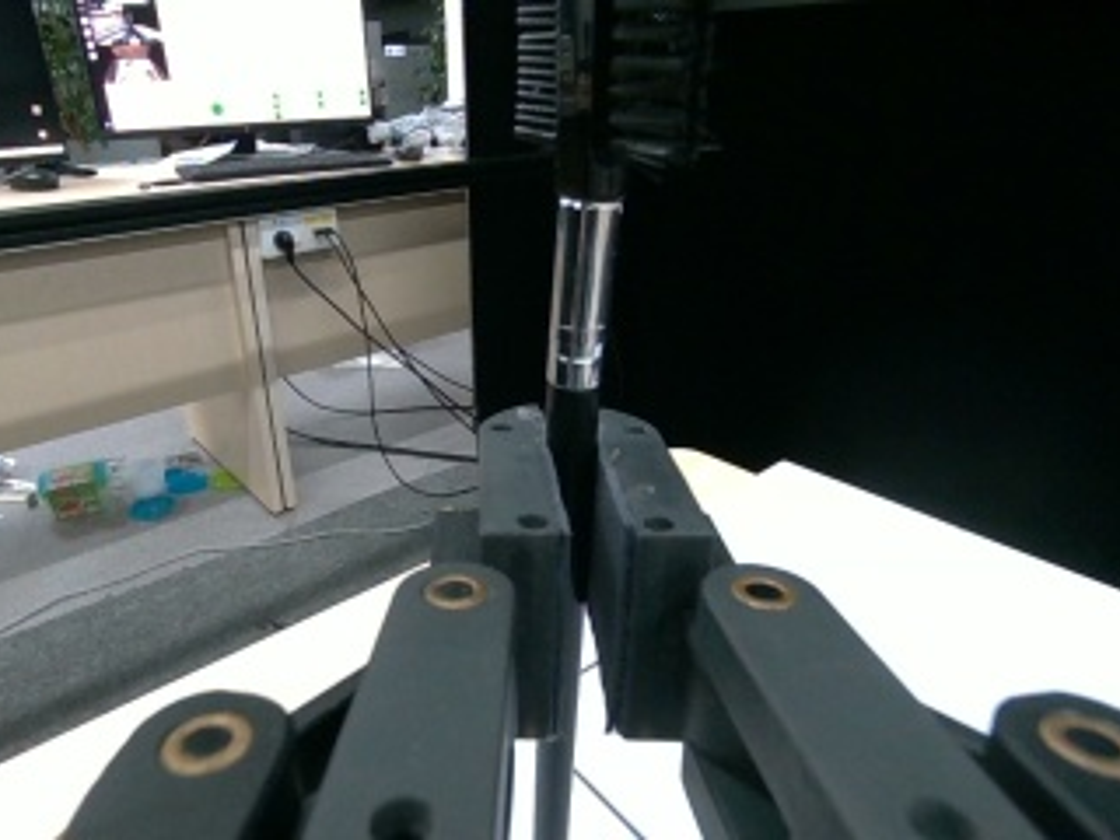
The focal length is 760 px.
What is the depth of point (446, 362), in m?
2.099
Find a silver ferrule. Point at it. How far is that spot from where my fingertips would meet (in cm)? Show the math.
Where the fingertips would meet: at (564, 471), depth ≈ 11.4 cm
Silver ferrule: at (586, 218), depth ≈ 8.7 cm
Forward = object depth − fingertip depth = 8.7 − 11.4 = -2.7 cm
Right of the fingertips ≈ 0.0 cm
Down from the fingertips ≈ -3.1 cm
Distance = √(forward² + right² + down²) = √((-2.7)² + 0.0² + (-3.1)²) = 4.1 cm
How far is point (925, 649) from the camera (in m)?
0.392
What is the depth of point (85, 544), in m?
1.593
